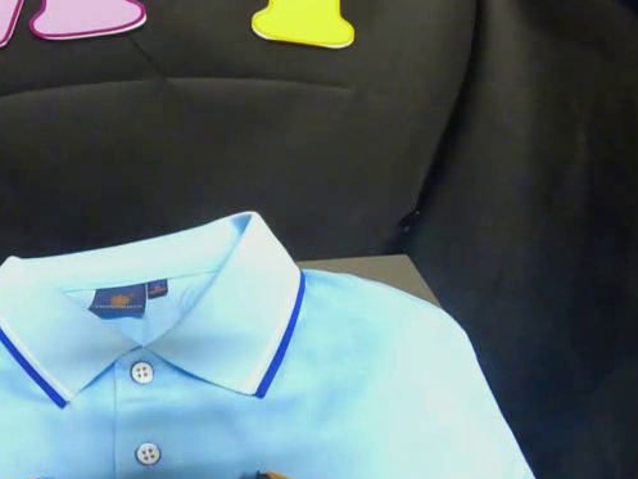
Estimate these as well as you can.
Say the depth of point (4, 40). Close to 37.3 cm.
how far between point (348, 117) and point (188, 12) ~30.0 cm
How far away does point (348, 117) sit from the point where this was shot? The depth is 66.0 cm.
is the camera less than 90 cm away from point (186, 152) Yes
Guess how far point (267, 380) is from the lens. The camera is 16.6 cm from point (267, 380).
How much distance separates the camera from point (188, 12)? Looks like 46.9 cm.
